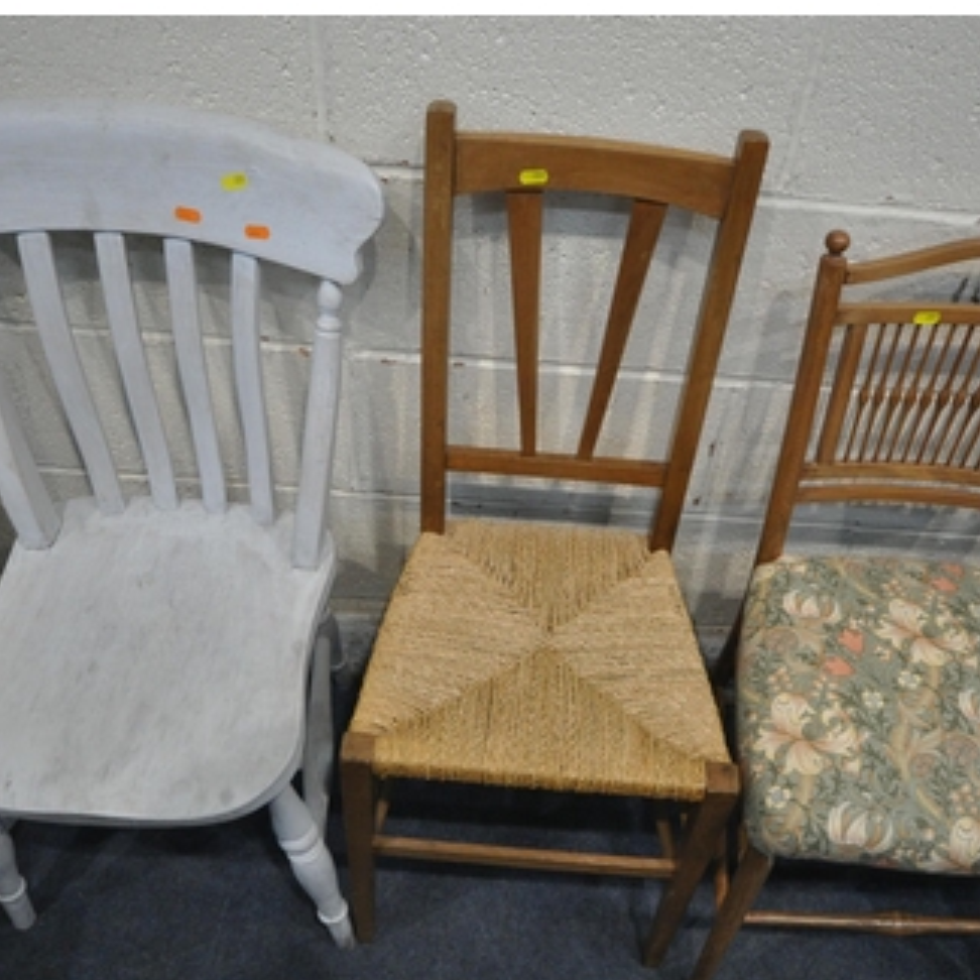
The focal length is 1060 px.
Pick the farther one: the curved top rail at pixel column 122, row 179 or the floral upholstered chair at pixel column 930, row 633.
The floral upholstered chair

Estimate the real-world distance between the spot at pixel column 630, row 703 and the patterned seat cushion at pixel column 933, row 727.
About 0.285 meters

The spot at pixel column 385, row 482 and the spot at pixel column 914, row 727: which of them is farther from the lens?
The spot at pixel column 385, row 482

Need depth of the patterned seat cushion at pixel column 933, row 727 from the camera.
About 1.000 meters

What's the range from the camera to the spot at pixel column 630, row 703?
About 1.010 meters

